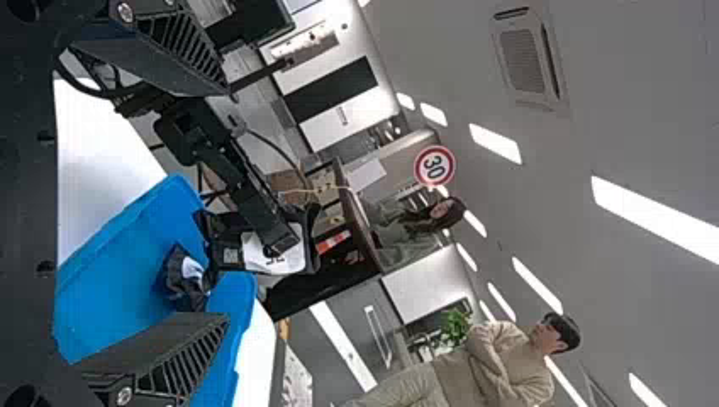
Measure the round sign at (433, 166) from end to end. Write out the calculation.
Actual size: about 43.5 cm
Edges: (414, 166), (455, 166)
Size in pixels = 455 - 414 = 41 px
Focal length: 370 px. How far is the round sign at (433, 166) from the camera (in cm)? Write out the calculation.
Distance from the camera = focal length * actual size / size in pixels = 370 * 43.5 / 41 = 392.6 cm
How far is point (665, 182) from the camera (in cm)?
225.6
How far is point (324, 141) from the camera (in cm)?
699.9
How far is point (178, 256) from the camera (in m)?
0.544
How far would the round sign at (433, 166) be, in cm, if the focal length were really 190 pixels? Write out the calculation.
Distance from the camera = focal length * actual size / size in pixels = 190 * 43.5 / 41 = 201.6 cm
